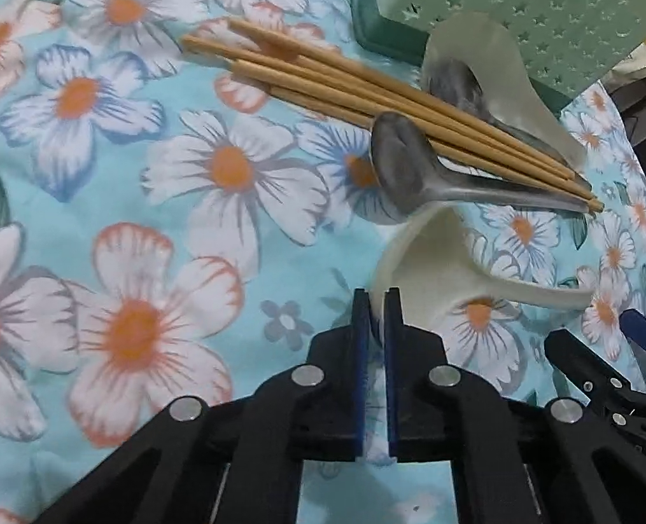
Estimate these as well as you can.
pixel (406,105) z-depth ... 17.5 centimeters
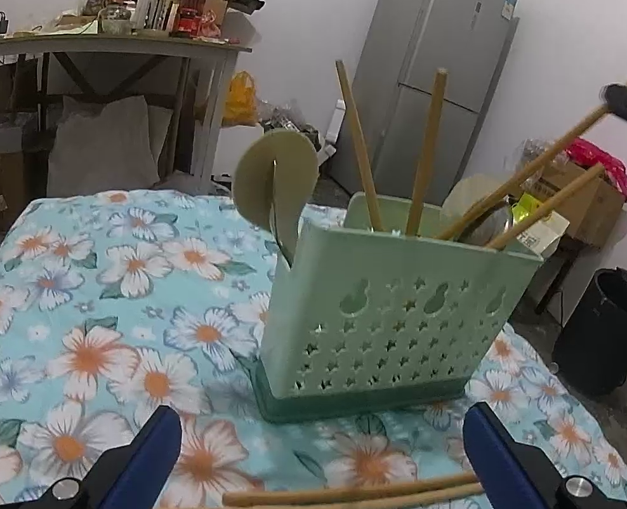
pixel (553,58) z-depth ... 171.3 centimeters
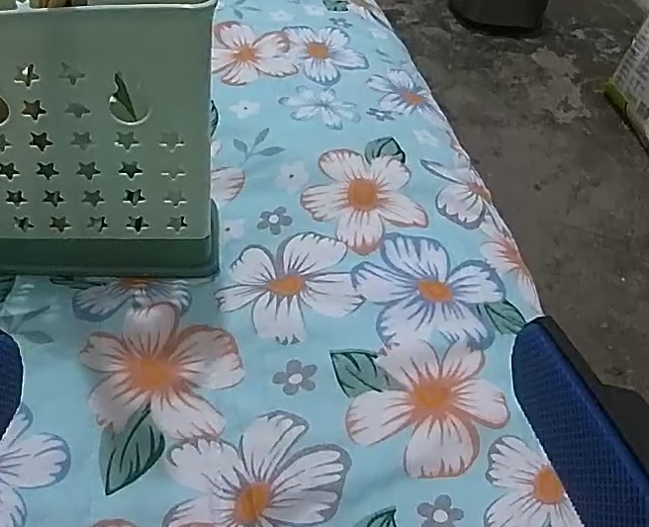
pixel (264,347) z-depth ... 27.2 centimeters
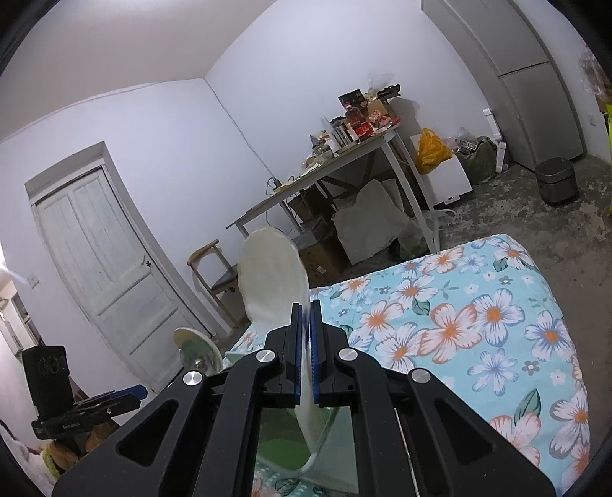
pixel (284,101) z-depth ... 217.6 centimeters
